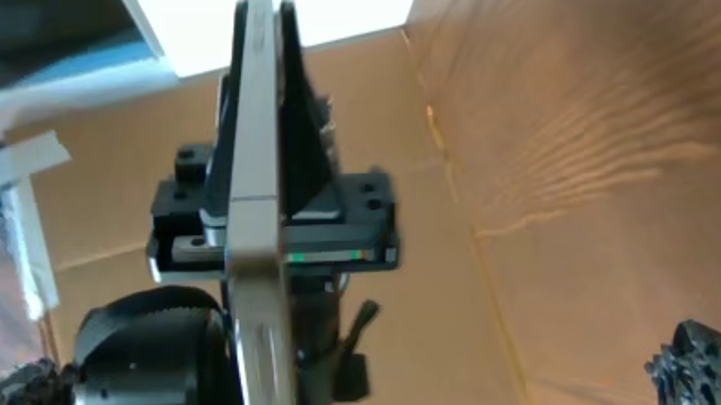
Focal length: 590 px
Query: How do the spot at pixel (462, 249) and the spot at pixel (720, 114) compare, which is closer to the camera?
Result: The spot at pixel (720, 114) is in front.
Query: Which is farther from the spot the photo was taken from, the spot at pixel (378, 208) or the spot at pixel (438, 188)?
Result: I think the spot at pixel (438, 188).
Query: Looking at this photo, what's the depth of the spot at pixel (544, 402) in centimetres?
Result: The depth is 75 cm.
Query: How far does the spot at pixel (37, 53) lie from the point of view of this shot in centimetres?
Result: Looks like 77 cm.
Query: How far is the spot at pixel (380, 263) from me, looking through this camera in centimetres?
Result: Roughly 23 cm from the viewpoint.
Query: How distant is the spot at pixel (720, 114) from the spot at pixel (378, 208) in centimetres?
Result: I get 23 cm.
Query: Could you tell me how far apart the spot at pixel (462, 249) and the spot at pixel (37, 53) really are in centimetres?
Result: They're about 63 cm apart.
